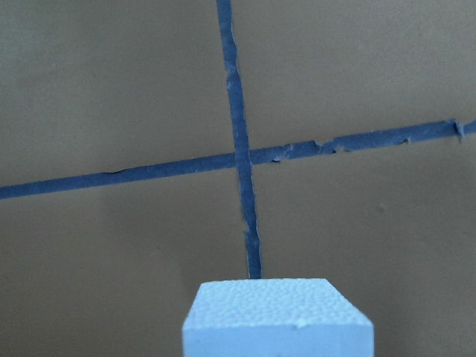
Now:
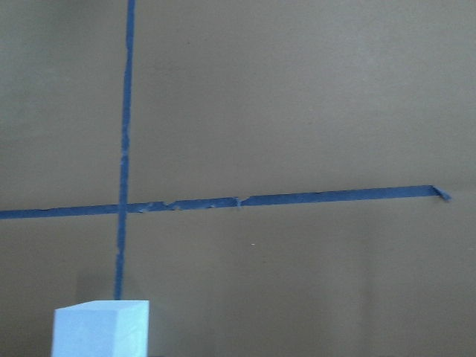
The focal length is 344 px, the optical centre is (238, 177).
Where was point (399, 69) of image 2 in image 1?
out of view
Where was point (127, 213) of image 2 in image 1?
[252, 166]
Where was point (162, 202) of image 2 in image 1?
[312, 142]
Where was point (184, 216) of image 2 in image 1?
[357, 161]
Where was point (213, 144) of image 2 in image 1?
[394, 33]
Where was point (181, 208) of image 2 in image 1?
[348, 148]
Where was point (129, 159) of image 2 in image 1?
[241, 78]
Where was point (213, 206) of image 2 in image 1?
[409, 139]
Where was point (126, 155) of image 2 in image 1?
[234, 73]
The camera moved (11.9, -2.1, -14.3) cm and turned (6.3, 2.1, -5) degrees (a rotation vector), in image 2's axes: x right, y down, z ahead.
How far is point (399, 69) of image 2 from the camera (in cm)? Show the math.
Match in image 1: out of view, so can't triangulate
Depth ≈ 33.8 cm
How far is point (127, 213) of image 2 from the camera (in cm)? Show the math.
Match in image 1: (252, 166)
Lens distortion: small
Without the rotation = (252, 166) rotated by (-6.3, -2.1, 5) degrees = (239, 205)
Parallax in x = 239 − 127 = 112 px
Pixels from centre = 239 − 238 = 1 px
Depth = (focal length × move right − pixels from centre × move ahead) / parallax = (344 × 11.9 − 1 × (-14.3)) / 112 = (4093.6 − (-14.3)) / 112 = 4107.9 / 112 = 36.7 cm
